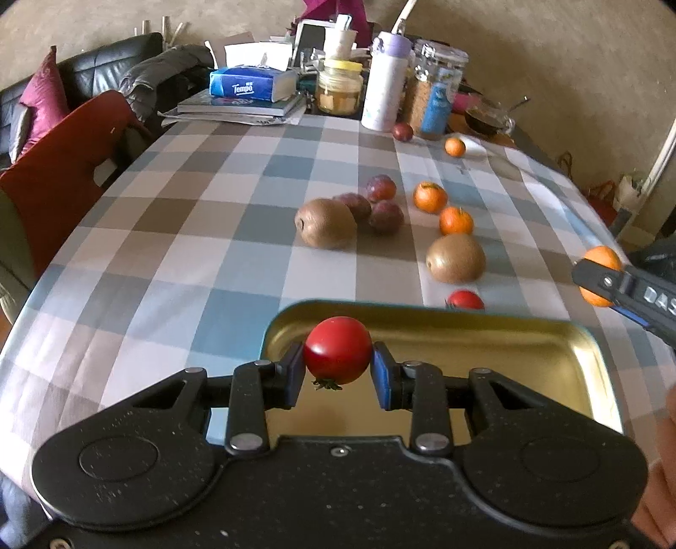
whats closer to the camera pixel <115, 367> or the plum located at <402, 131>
Pixel <115, 367> and the plum located at <402, 131> differ in depth, and the closer of them is pixel <115, 367>.
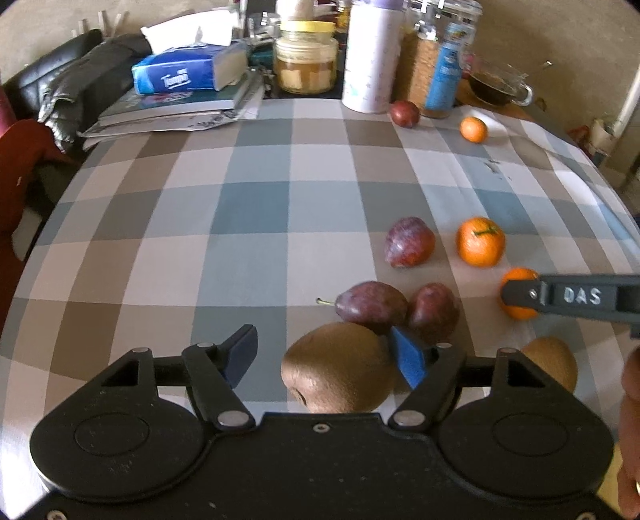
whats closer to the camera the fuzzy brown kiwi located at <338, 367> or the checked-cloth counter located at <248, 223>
The fuzzy brown kiwi located at <338, 367> and the checked-cloth counter located at <248, 223> differ in depth, and the closer of them is the fuzzy brown kiwi.
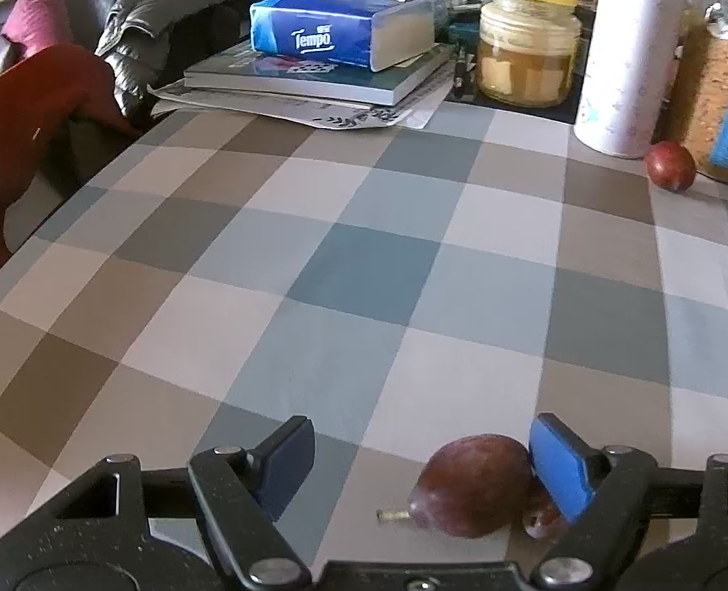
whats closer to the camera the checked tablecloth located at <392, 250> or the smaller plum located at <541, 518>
The checked tablecloth located at <392, 250> and the smaller plum located at <541, 518> differ in depth, and the closer of them is the smaller plum.
